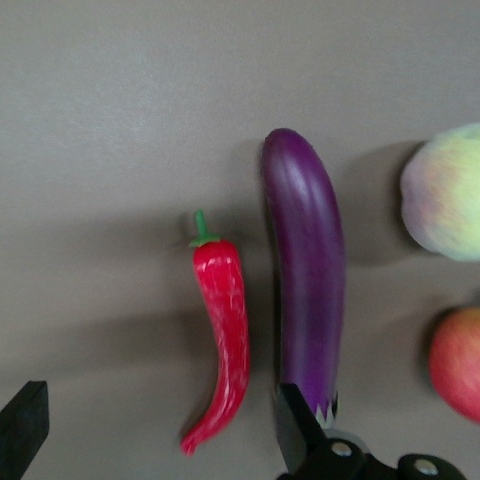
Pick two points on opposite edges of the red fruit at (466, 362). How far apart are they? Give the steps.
Physical span ≈ 7.1 cm
Endpoints: (466, 308), (466, 417)
Apparent span = 417 - 308 = 109 px
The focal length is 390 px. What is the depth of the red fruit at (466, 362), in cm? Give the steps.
Depth = focal length * physical span / apparent span = 390 * 7.1 / 109 = 25.4 cm
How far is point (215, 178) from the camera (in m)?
0.249
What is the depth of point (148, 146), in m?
0.241
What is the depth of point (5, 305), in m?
0.253
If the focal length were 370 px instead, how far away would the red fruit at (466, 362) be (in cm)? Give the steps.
Depth = focal length * physical span / apparent span = 370 * 7.1 / 109 = 24.1 cm
